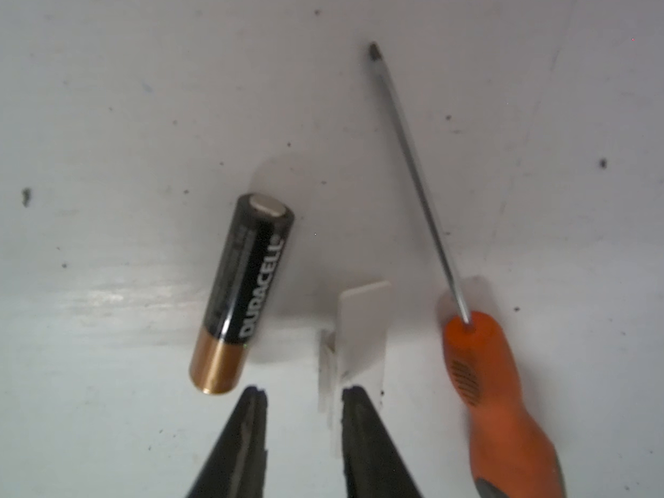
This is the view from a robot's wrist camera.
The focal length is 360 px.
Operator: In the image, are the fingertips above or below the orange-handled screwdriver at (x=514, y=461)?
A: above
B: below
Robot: A
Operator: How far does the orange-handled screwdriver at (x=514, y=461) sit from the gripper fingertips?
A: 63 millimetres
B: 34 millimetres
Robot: A
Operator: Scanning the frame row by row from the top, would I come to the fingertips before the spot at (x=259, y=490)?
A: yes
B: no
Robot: A
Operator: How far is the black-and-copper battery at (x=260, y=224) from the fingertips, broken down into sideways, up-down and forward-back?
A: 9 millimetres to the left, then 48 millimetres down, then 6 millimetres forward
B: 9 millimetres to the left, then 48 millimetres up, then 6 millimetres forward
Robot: B
